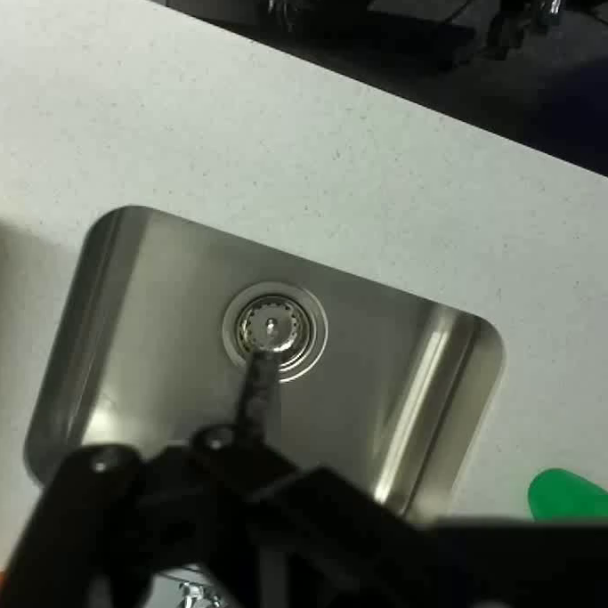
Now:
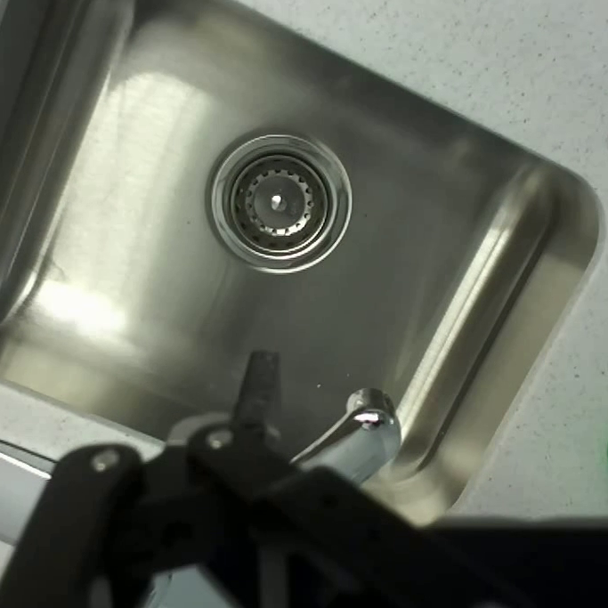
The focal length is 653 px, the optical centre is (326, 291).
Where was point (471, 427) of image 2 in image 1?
[435, 484]
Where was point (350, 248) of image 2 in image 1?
[329, 358]
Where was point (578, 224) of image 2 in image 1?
[490, 339]
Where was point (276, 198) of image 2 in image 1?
[270, 324]
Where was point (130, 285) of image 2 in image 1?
[166, 405]
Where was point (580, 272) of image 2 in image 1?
[494, 378]
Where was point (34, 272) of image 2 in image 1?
[96, 407]
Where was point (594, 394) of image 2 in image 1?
[513, 461]
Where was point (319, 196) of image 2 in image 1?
[302, 320]
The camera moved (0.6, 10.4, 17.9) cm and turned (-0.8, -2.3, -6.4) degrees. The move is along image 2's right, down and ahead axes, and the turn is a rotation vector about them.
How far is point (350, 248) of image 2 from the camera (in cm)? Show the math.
Same point in image 1: (329, 358)
Lens distortion: small
Without the rotation = (329, 358) rotated by (0.8, 2.3, 6.4) degrees = (348, 350)
Shift in y = 350 - 248 = 102 px
Pixels from centre = 350 - 291 = 59 px
Depth = (focal length * move down - pixels from centre * move ahead) / shift = (653 * 10.4 - 59 * 17.9) / 102 = (6791.2 - 1056.1) / 102 = 5735.1 / 102 = 56.2 cm
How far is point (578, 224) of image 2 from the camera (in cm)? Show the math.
Same point in image 1: (490, 339)
Lens distortion: small
Without the rotation = (490, 339) rotated by (0.8, 2.3, 6.4) degrees = (512, 350)
Shift in y = 350 - 224 = 126 px
Pixels from centre = 350 - 291 = 59 px
Depth = (focal length * move down - pixels from centre * move ahead) / shift = (653 * 10.4 - 59 * 17.9) / 126 = (6791.2 - 1056.1) / 126 = 5735.1 / 126 = 45.5 cm
